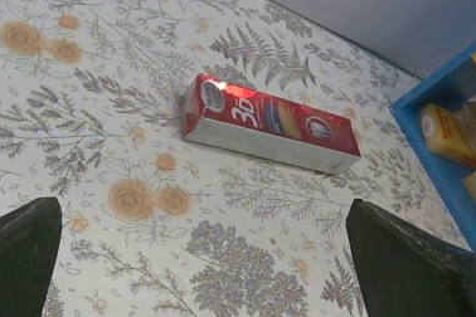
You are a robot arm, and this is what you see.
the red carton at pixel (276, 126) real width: 6.6 centimeters.
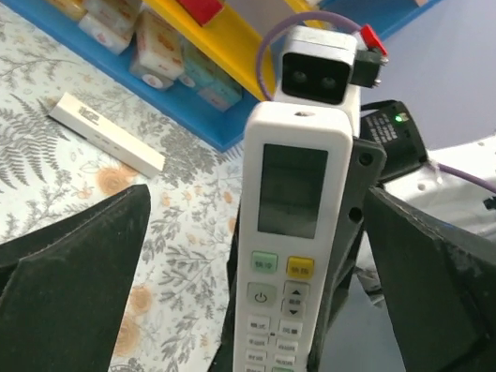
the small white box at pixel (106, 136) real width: 3.5 centimeters.
